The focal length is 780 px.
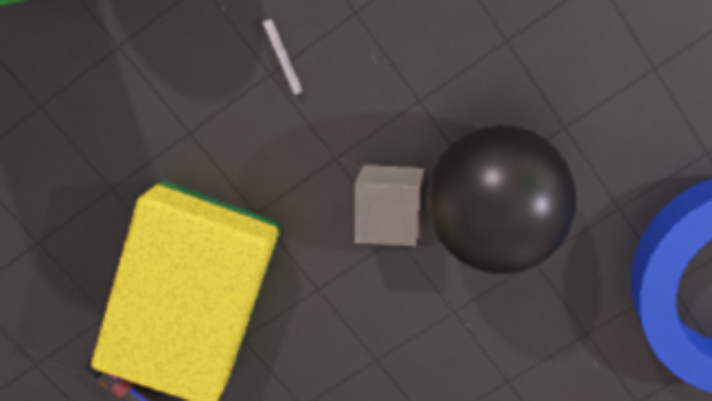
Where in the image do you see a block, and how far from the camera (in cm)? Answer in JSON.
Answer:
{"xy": [388, 204], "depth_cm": 36.0}

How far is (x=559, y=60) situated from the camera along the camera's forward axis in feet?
1.17

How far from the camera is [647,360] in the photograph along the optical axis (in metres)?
0.40

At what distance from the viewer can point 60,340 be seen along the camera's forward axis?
0.44 meters

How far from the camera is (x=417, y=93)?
37.0cm

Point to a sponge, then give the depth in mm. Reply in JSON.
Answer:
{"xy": [185, 292], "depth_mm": 391}

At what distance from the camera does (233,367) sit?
43.1 cm

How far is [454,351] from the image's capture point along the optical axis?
41.2 cm

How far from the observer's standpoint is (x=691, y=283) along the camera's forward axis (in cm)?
38.1

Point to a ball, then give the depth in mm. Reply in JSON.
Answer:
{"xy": [502, 200], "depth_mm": 313}
